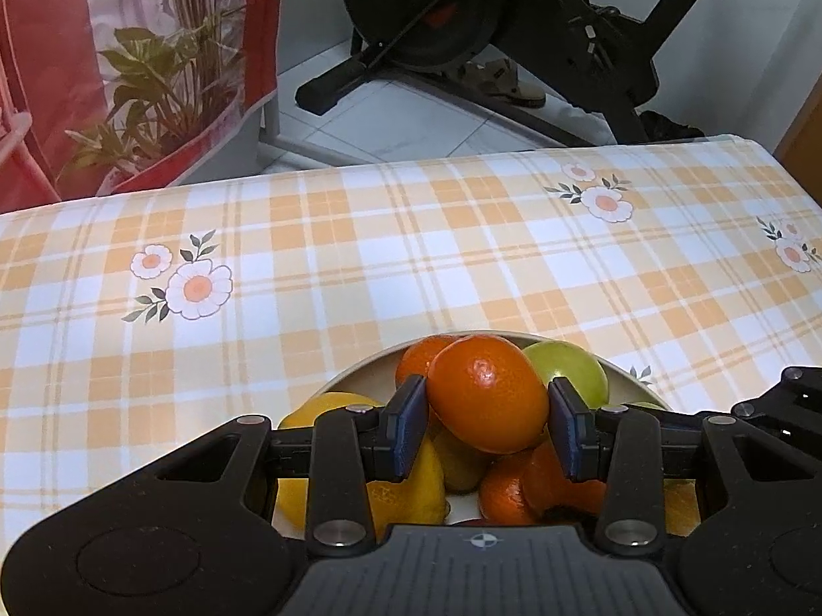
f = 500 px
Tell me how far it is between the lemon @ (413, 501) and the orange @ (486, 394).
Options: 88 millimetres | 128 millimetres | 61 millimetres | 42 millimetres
42 millimetres
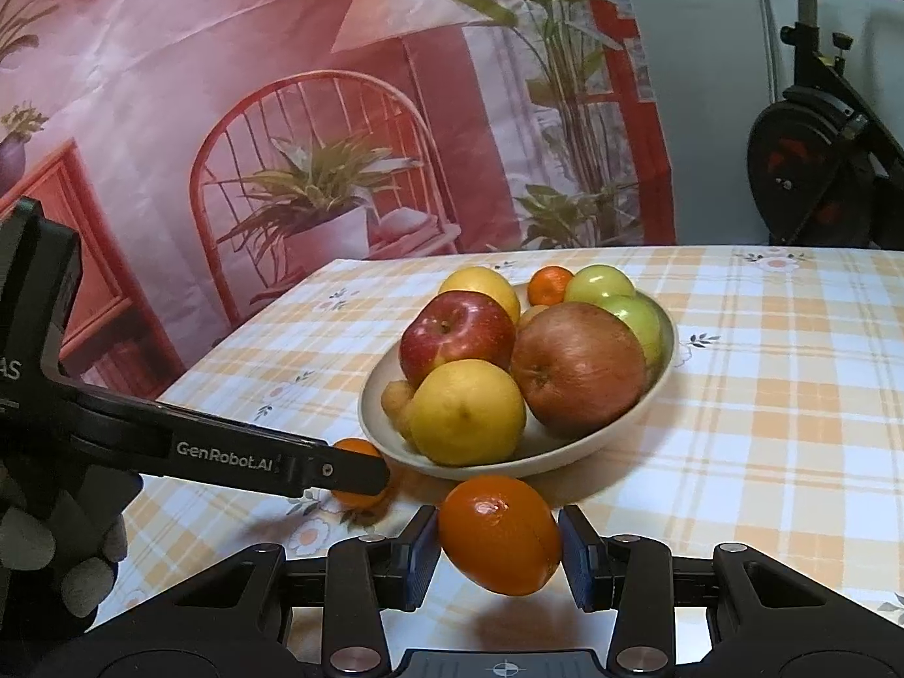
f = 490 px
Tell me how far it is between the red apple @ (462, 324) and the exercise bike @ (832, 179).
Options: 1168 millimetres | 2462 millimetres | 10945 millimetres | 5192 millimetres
1168 millimetres
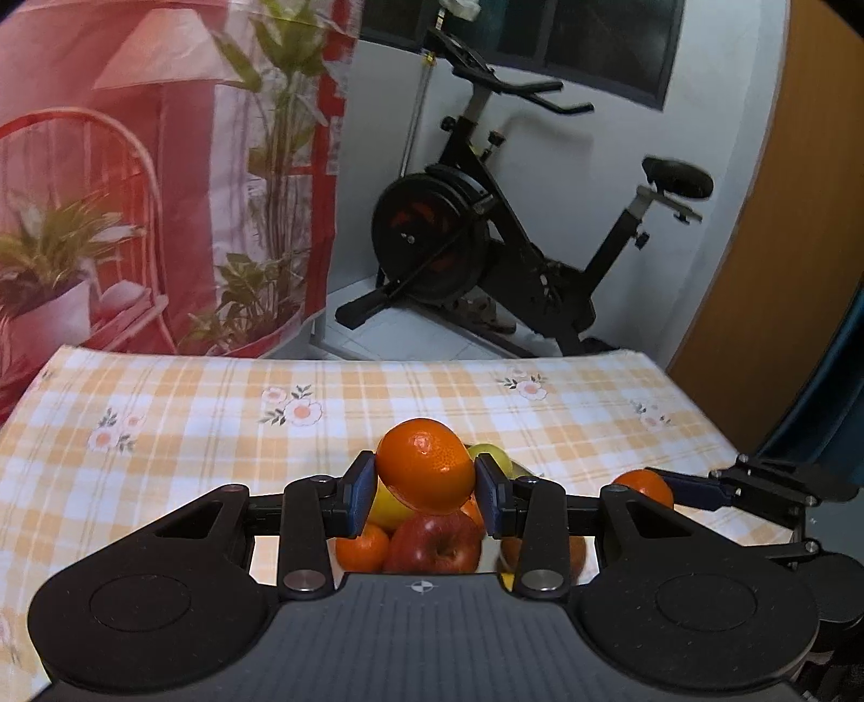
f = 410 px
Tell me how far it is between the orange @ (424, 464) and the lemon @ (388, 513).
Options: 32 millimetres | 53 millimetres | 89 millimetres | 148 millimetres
148 millimetres
